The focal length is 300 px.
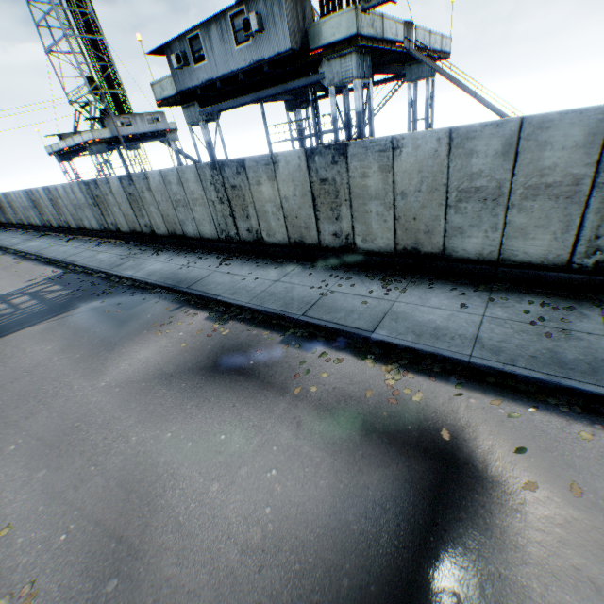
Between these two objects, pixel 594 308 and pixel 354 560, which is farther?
pixel 594 308

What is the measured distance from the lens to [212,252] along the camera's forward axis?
42.5 feet

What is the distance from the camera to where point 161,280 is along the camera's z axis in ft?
36.4

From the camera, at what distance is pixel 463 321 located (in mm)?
6199

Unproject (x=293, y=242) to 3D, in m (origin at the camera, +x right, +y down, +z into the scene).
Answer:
(-0.27, -2.03, 10.21)

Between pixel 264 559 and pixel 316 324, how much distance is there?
4419 millimetres

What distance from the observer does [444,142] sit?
6.40 meters

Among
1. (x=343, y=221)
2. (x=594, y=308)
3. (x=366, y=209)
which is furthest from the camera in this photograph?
(x=343, y=221)

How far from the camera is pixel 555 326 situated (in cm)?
563

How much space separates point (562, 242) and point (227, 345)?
24.6 feet

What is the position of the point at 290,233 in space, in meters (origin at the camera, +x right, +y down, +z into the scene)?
(-0.40, -2.29, 10.12)

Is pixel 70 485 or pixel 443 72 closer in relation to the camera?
pixel 70 485

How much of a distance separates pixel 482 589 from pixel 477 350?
3.43m

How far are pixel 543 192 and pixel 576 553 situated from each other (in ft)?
19.0

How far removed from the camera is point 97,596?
344cm

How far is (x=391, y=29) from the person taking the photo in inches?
480

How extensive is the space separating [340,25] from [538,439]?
43.5 feet

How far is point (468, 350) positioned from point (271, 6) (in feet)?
41.3

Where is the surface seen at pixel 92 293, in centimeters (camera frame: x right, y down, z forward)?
(-815, -35, 1178)

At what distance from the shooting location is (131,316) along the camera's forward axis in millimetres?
9438

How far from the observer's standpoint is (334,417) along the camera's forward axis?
497 cm

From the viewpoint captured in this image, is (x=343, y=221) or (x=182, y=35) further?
(x=182, y=35)

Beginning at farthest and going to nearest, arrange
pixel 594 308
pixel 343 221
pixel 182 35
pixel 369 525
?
pixel 182 35 > pixel 343 221 > pixel 594 308 > pixel 369 525
